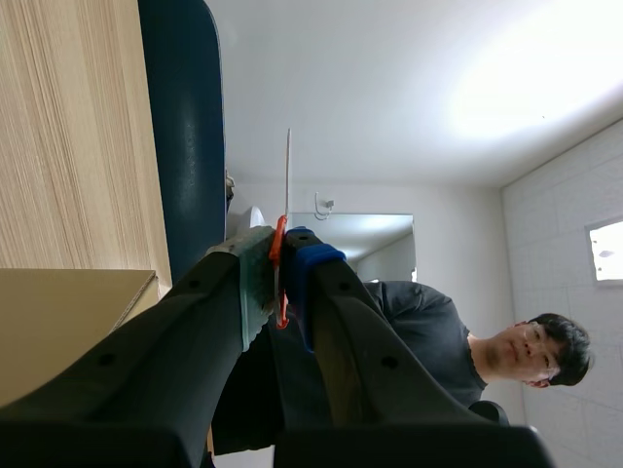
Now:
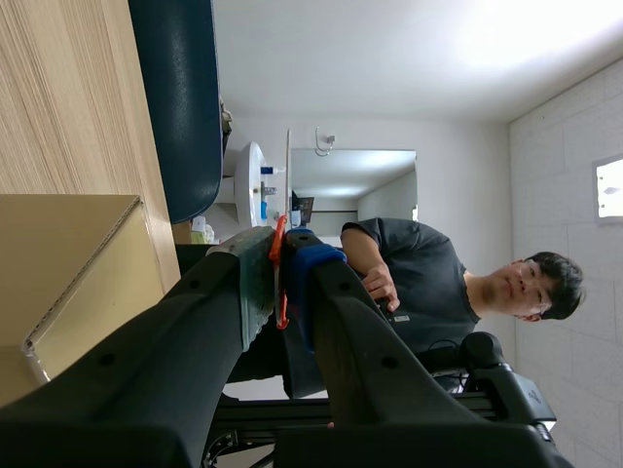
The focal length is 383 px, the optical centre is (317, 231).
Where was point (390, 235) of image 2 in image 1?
[393, 298]
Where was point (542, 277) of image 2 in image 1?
[548, 340]
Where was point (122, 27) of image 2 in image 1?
[141, 111]
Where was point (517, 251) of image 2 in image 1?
[518, 314]
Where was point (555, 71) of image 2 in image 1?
[541, 142]
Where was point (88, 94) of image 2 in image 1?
[107, 171]
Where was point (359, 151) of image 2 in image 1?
[358, 215]
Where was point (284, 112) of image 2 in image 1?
[285, 178]
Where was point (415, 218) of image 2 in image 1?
[415, 280]
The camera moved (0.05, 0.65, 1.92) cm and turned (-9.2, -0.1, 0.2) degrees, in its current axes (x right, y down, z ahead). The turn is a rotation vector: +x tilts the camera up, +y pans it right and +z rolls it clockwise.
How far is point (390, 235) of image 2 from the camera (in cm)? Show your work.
In image 1: (393, 298)
Lens distortion: small
Corrected for the turn = (393, 298) rotated by (9.2, 0.1, -0.2) degrees = (393, 236)
Shift in x = 393 - 390 = 3 px, too small to triangulate
Depth by eye ≈ 110.1 cm
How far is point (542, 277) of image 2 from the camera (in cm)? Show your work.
In image 1: (548, 340)
Lens distortion: small
Corrected for the turn = (548, 340) rotated by (9.2, 0.1, -0.2) degrees = (542, 275)
Shift in y = 275 - 277 = -2 px, too small to triangulate
Depth by eye ≈ 101.2 cm
